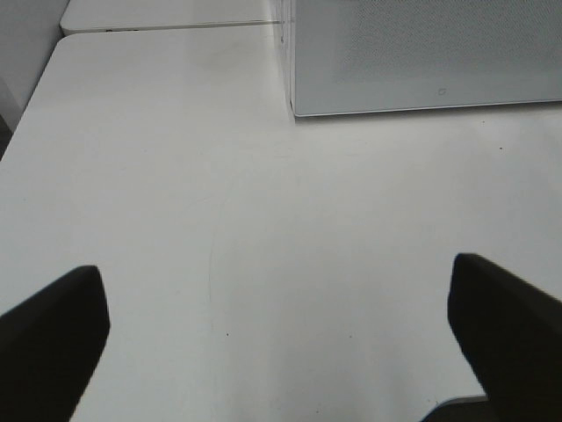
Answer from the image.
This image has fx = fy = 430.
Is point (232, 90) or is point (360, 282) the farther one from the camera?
point (232, 90)
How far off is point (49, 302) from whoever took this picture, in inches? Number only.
3.8
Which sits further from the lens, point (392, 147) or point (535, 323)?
point (392, 147)
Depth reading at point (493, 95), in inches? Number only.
20.4
